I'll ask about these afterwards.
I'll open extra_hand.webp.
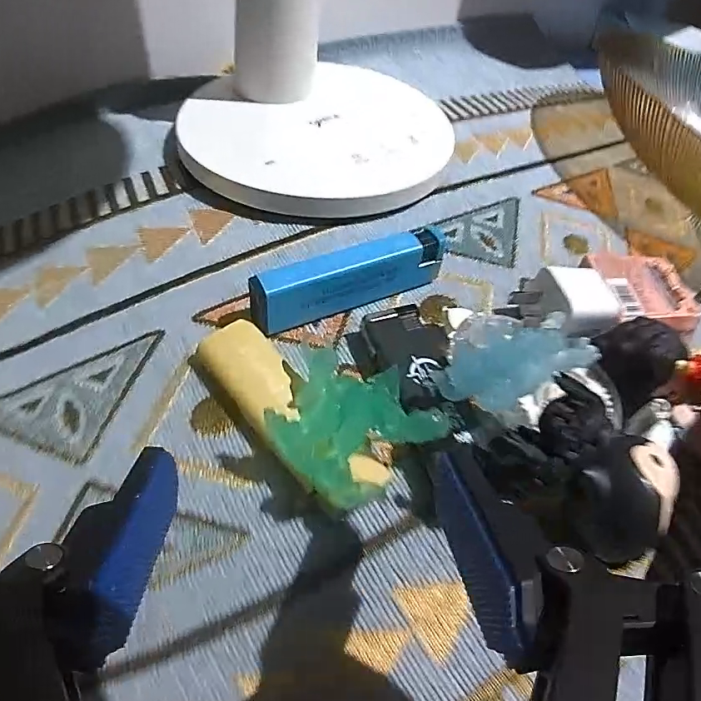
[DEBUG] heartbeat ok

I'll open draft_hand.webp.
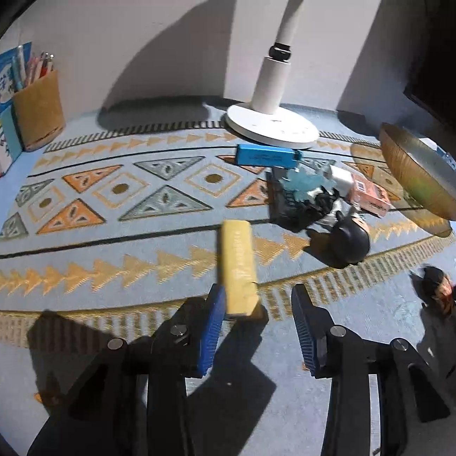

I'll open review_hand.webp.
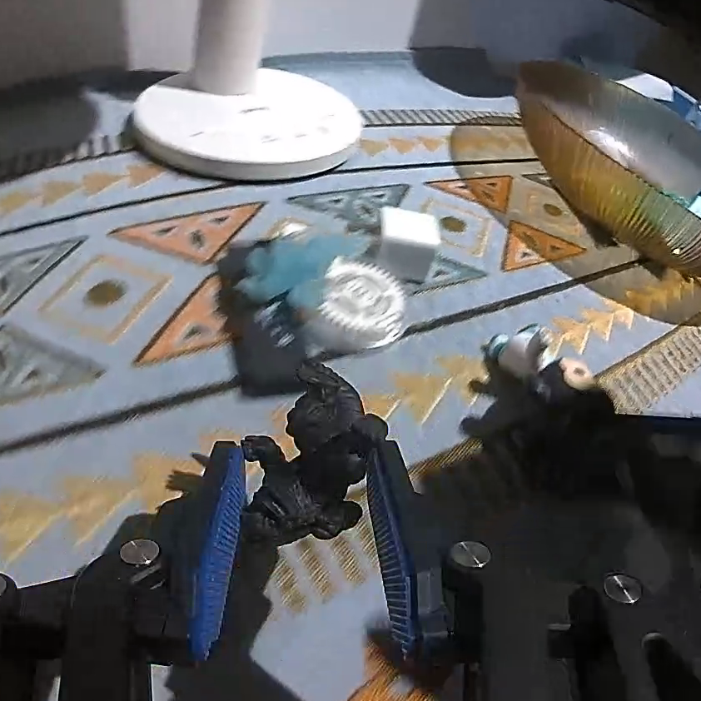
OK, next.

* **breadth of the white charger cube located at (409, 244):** 2.9 cm
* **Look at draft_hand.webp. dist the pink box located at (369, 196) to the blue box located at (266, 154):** 13.3 cm
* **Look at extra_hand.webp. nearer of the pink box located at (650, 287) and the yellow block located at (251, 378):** The yellow block
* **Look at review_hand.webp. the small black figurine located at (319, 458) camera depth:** 12.6 cm
